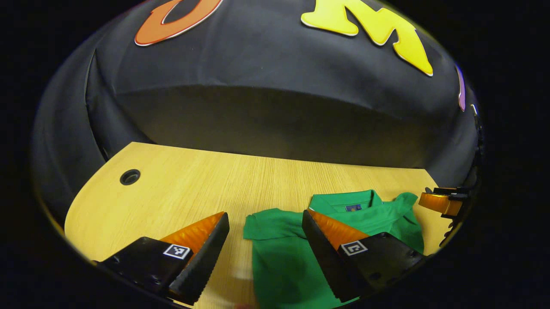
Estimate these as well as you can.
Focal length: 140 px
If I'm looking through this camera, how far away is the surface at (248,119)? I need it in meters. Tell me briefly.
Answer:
The distance from the camera to the surface at (248,119) is 0.305 m.
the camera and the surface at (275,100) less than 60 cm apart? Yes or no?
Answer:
yes
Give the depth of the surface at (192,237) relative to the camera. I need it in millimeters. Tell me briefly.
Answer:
From the lens, the surface at (192,237) is about 81 mm away.
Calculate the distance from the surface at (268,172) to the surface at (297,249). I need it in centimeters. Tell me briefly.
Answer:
Between the surface at (268,172) and the surface at (297,249), the distance is 21.9 cm.
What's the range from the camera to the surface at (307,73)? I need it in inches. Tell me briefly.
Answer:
The camera is separated from the surface at (307,73) by 8.7 in.
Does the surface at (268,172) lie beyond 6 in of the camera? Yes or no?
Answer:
yes
